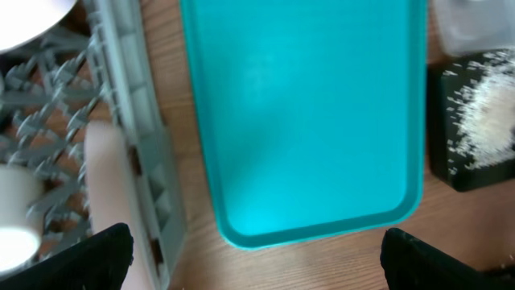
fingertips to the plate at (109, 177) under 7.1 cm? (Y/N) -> N.
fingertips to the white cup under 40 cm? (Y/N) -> Y.
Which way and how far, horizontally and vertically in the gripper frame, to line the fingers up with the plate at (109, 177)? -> Left: 10.7 cm, down: 3.2 cm.
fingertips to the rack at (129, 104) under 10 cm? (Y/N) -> N.
